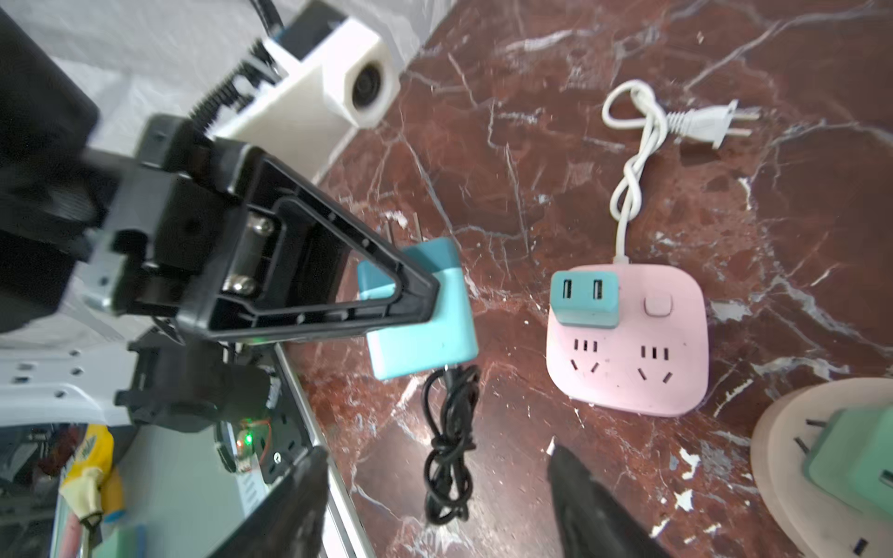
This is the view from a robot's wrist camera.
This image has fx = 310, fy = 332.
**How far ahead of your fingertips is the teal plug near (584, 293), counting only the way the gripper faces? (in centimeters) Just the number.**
11.8

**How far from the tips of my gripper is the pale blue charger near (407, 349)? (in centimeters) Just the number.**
3.5

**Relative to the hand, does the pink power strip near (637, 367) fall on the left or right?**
right

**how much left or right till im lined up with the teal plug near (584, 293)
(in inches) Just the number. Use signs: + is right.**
4.0

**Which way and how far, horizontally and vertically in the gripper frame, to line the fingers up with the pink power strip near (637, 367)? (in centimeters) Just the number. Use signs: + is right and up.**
14.1, -5.9

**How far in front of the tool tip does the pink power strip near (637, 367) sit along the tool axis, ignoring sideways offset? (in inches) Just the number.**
4.1

